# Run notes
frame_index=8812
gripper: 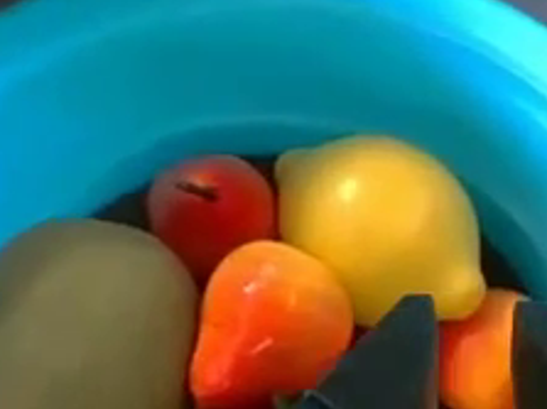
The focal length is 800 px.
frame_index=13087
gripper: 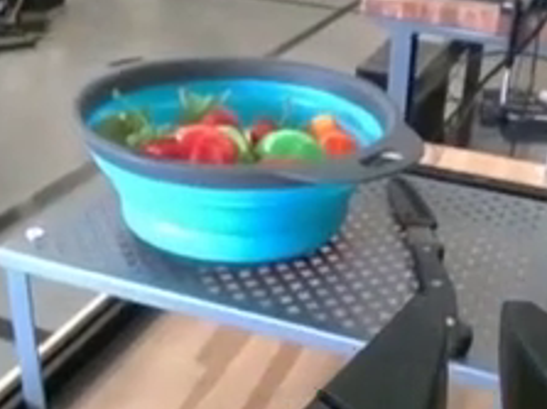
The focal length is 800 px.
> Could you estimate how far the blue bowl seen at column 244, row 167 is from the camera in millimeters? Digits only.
415
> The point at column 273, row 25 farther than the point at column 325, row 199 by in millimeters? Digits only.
4252
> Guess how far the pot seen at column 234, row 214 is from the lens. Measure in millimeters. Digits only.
439
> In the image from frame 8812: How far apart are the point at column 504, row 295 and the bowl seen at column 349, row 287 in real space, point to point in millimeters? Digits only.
37
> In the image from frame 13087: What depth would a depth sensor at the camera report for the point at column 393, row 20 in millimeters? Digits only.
1843
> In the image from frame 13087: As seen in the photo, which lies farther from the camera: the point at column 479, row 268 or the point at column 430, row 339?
point at column 479, row 268
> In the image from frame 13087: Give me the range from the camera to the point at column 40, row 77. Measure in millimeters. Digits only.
3843
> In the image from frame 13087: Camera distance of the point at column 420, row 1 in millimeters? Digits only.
1805
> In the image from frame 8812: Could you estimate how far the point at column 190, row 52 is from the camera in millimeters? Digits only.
179
